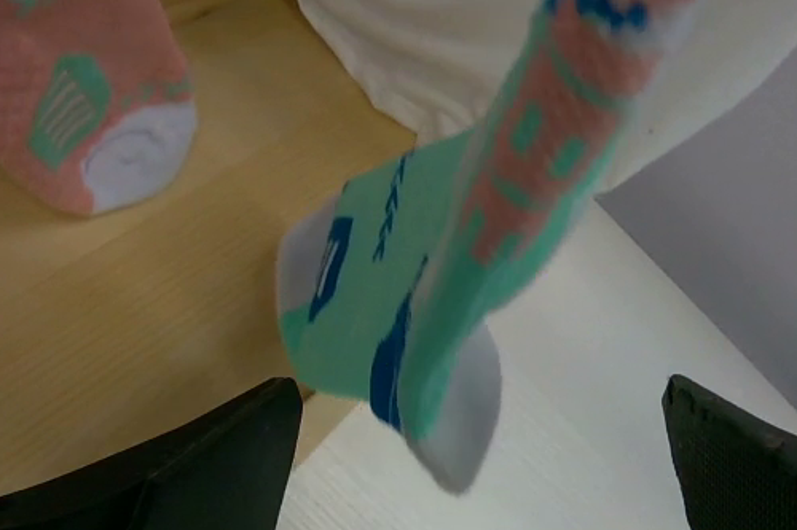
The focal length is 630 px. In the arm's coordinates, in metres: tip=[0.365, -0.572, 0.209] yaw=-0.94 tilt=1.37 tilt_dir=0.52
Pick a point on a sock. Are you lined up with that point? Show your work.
Sock: pixel (70, 77)
Where the gripper would land if lowered straight down: (309, 508)
Error right in the image ≈ -0.126 m
Error up in the image ≈ 0.134 m
Image right, in the arm's axes = (cos(yaw), sin(yaw)) = (cos(-0.94), sin(-0.94)) = (0.590, -0.808)
Image up, in the arm's axes = (-sin(yaw), cos(yaw)) = (0.808, 0.590)
Move = error right × image right + error up × image up = -0.126 × (0.590, -0.808) + 0.134 × (0.808, 0.590) = (0.034, 0.181) m
Target = tip + move = (0.365, -0.572) + (0.034, 0.181) = (0.399, -0.391) m
Distance to move = √(0.034² + 0.181²) = 0.184 m
Lined up (within 0.02 m)? 0.184 ≥ 0.02, so no
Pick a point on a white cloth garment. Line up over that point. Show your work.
White cloth garment: pixel (421, 10)
Where the gripper would land if lowered straight down: (309, 508)
Error right in the image ≈ 0.010 m
Error up in the image ≈ 0.244 m
Image right, in the arm's axes = (cos(yaw), sin(yaw)) = (cos(-0.94), sin(-0.94)) = (0.590, -0.808)
Image up, in the arm's axes = (-sin(yaw), cos(yaw)) = (0.808, 0.590)
Move = error right × image right + error up × image up = 0.010 × (0.590, -0.808) + 0.244 × (0.808, 0.590) = (0.203, 0.136) m
Target = tip + move = (0.365, -0.572) + (0.203, 0.136) = (0.568, -0.436) m
Distance to move = √(0.203² + 0.136²) = 0.244 m
Lined up before moving (within 0.02 m)? 0.244 ≥ 0.02, so no
